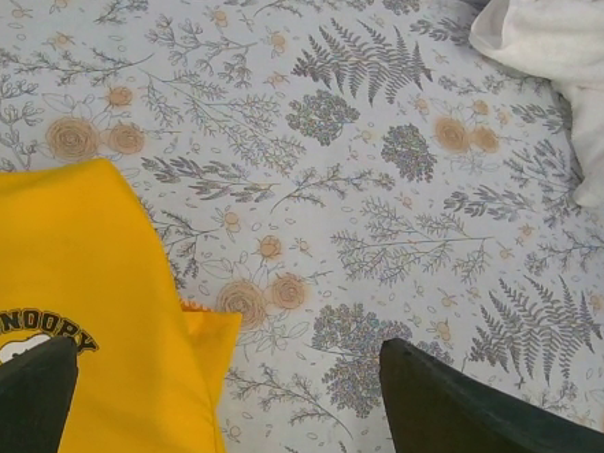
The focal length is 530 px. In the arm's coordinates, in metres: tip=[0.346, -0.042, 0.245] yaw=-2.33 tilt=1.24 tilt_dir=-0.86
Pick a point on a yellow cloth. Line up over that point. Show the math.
Yellow cloth: pixel (48, 252)
Going straight down, the gripper lands at: (149, 409)
Error right in the image ≈ -0.064 m
Error up in the image ≈ 0.084 m
Image right, in the arm's axes = (cos(yaw), sin(yaw)) = (cos(-2.33), sin(-2.33)) = (-0.688, -0.725)
Image up, in the arm's axes = (-sin(yaw), cos(yaw)) = (0.725, -0.688)
Move = error right × image right + error up × image up = -0.064 × (-0.688, -0.725) + 0.084 × (0.725, -0.688) = (0.105, -0.011) m
New position = tip + move = (0.346, -0.042) + (0.105, -0.011) = (0.451, -0.053) m
Length of the move = √(0.105² + (-0.011)²) = 0.106 m
Lined up before the move (within 0.02 m)? 0.106 ≥ 0.02, so no
